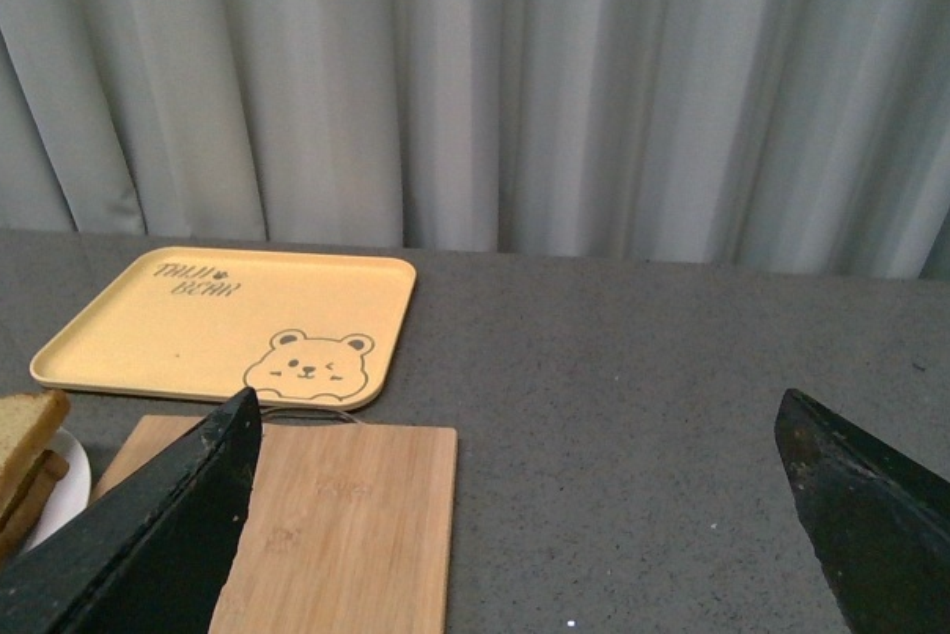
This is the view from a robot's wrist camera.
(1) How far are the fingers' ends from the plate at <69, 496>? Roughly is fine. Answer in a sentence.
Solution: Distance from the claw tips to the plate at <69, 496> is estimated at 16 inches.
